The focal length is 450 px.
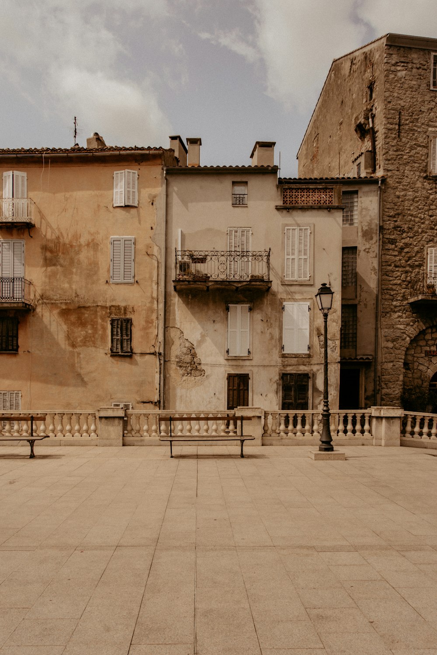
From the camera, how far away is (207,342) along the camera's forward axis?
20312mm

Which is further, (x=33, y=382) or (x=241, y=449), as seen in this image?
(x=33, y=382)

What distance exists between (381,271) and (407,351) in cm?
416

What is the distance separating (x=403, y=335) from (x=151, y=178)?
46.6 ft

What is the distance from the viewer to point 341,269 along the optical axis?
21.9m

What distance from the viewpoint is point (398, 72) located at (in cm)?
2239

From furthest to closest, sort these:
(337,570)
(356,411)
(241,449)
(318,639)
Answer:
1. (356,411)
2. (241,449)
3. (337,570)
4. (318,639)

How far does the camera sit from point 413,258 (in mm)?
22297

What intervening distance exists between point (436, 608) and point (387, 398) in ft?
58.6

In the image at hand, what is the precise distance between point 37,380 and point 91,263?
5.91 meters

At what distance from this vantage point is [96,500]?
8398mm

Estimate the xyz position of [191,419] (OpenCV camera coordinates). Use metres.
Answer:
(-0.82, 2.76, 13.42)

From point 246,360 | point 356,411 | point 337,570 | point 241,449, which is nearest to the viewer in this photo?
point 337,570

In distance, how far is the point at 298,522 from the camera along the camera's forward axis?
23.9 feet

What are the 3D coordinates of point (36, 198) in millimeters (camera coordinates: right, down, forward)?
(-8590, -6080, 21172)

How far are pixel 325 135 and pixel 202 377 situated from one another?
18.7 metres

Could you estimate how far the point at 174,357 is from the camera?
20344 millimetres

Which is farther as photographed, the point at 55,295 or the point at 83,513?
the point at 55,295

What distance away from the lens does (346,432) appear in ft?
50.7

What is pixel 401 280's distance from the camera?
22.1 meters

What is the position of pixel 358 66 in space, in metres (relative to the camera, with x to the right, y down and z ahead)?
(7.65, -14.24, 24.48)

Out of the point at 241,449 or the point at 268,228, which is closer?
the point at 241,449

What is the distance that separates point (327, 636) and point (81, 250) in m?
19.4
